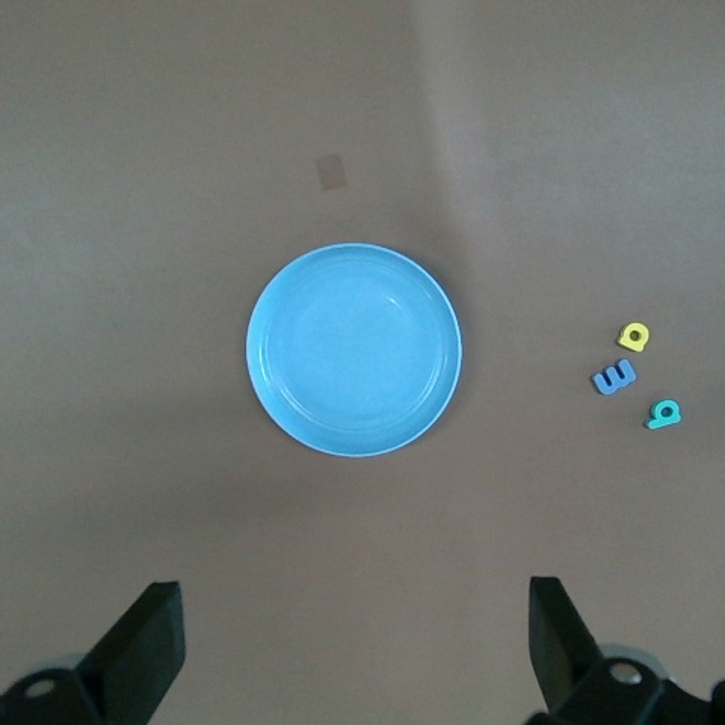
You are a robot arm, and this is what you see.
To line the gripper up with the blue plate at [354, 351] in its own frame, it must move 45 millimeters up.
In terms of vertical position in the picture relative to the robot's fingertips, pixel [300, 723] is further down.
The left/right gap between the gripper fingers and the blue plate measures 30 millimeters left.
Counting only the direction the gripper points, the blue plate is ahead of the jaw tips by 398 millimeters.
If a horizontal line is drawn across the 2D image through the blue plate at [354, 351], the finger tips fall below it.
